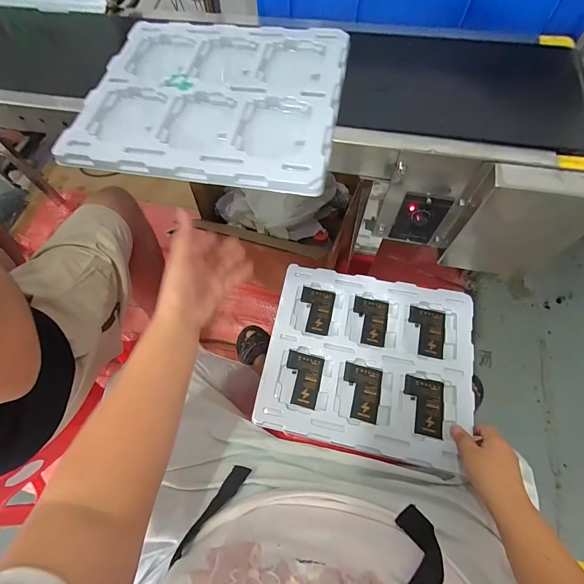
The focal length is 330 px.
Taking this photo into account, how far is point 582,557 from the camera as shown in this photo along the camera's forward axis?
2.808ft

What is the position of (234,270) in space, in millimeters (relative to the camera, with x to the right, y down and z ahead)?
(-79, -29, 438)

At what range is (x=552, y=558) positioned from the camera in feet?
1.066

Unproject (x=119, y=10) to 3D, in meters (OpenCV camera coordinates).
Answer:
(-0.287, -0.467, 0.525)

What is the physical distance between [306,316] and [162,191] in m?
1.097

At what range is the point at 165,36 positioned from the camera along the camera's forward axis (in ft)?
1.506

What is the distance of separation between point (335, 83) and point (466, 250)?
37.2 cm

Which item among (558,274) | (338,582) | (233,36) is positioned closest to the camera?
(338,582)

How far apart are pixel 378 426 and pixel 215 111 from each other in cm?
48.4

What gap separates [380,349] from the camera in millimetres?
539

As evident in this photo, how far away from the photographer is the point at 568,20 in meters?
0.548

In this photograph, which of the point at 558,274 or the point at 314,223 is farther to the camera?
the point at 558,274

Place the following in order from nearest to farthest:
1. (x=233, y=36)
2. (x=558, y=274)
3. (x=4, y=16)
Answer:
(x=233, y=36)
(x=4, y=16)
(x=558, y=274)

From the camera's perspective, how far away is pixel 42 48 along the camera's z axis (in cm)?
93.4

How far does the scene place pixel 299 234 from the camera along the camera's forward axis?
0.874 meters

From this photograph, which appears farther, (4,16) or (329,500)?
(4,16)

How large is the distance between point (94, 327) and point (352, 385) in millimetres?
421

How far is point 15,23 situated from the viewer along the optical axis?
0.855 m

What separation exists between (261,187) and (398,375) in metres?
0.355

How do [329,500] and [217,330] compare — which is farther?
[217,330]

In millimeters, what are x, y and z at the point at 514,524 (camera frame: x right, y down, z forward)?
(230, 242, 357)

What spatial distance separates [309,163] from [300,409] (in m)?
0.350

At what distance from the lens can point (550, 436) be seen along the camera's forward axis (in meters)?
0.974
